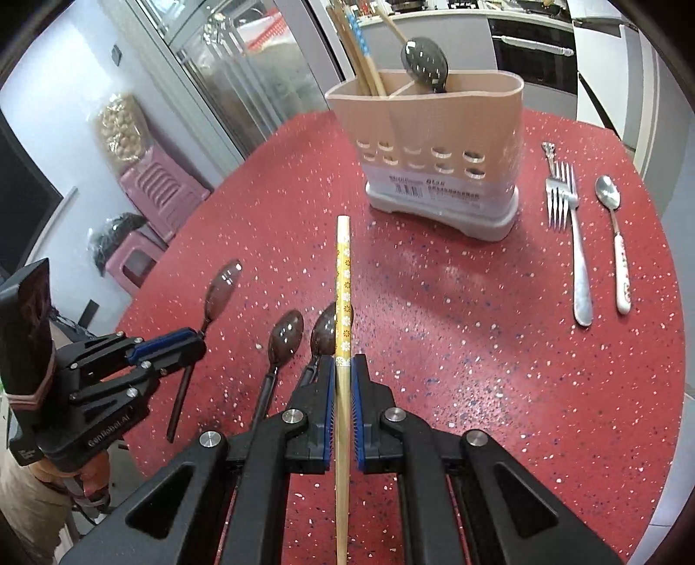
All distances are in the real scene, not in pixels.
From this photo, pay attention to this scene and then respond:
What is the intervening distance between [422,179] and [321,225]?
13.1cm

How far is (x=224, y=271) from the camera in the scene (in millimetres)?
183

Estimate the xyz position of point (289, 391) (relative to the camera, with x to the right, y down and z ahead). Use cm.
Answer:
(-4.0, 7.5, 19.9)

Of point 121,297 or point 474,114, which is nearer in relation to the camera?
point 474,114

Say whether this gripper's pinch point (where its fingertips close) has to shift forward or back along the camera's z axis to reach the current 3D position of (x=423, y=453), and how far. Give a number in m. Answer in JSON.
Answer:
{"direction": "back", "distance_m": 0.071}

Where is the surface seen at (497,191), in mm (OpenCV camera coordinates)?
(117, -79, 164)

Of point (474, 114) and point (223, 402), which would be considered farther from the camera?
point (223, 402)

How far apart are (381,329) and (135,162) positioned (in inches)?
57.89

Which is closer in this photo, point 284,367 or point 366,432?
point 366,432

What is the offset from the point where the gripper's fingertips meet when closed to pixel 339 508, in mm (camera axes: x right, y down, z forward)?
(-2, 63, -32)

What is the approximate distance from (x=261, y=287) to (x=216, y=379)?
0.106 m

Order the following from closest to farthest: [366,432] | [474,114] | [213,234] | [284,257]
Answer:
[366,432] < [474,114] < [284,257] < [213,234]

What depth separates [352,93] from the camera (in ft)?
0.634

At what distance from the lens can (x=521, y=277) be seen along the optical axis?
17.7 cm

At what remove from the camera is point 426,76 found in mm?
152

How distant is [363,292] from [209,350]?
17.1cm

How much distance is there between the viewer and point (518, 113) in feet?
0.358

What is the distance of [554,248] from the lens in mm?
174

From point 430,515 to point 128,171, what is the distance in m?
1.558

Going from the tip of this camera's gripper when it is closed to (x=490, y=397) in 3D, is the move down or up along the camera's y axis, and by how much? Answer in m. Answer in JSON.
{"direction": "down", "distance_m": 0.028}

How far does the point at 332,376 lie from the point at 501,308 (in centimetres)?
14.2

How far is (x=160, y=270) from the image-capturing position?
0.405 meters

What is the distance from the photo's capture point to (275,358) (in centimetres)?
21.8

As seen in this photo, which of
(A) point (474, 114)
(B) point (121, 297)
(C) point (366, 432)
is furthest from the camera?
(B) point (121, 297)

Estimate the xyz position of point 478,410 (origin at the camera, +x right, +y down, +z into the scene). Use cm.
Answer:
(8.8, 7.3, 14.4)

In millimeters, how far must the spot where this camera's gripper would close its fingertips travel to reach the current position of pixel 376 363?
64

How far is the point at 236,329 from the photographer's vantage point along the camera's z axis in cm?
25.5
